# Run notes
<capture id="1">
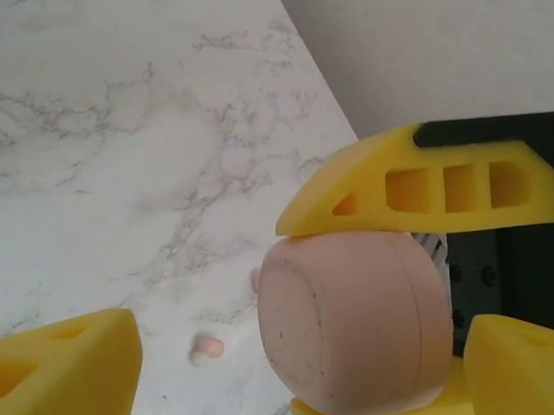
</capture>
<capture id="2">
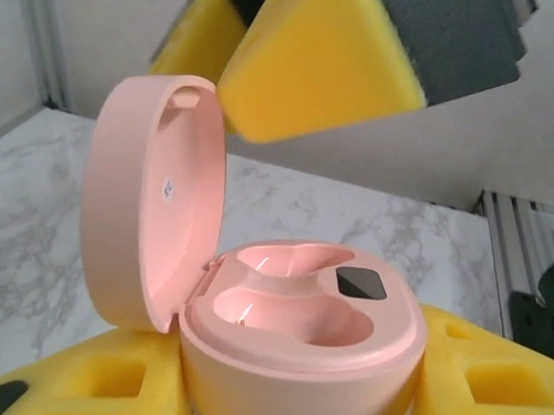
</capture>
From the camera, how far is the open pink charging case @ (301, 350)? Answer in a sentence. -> From where the picture was taken, the open pink charging case @ (301, 350) is about 6.0 cm away.
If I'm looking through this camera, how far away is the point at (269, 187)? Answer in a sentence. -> The distance from the camera to the point at (269, 187) is 66.5 cm.
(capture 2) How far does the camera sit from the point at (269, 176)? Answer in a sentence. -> The depth of the point at (269, 176) is 68.3 cm.
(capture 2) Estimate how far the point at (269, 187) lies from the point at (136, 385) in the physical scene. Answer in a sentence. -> The point at (269, 187) lies at a distance from the point at (136, 385) of about 59.9 cm.
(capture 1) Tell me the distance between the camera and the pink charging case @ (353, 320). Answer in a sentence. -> The pink charging case @ (353, 320) appears at a camera distance of 8.6 cm.
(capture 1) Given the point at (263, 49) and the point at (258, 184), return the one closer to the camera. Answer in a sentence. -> Between the point at (263, 49) and the point at (258, 184), the one that comes first in depth is the point at (258, 184).
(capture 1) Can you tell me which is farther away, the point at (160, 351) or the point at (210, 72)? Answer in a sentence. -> Measured from the camera, the farther of the point at (160, 351) and the point at (210, 72) is the point at (210, 72).
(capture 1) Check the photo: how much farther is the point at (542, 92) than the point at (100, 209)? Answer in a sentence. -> Measured from the camera, the point at (542, 92) sits behind the point at (100, 209) by 22.0 cm.
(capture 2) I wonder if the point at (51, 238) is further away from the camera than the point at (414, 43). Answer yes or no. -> Yes
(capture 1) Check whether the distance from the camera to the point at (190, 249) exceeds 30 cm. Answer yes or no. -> Yes
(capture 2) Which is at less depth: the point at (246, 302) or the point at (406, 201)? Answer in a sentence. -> For the point at (246, 302) versus the point at (406, 201), closer to the camera is the point at (246, 302).
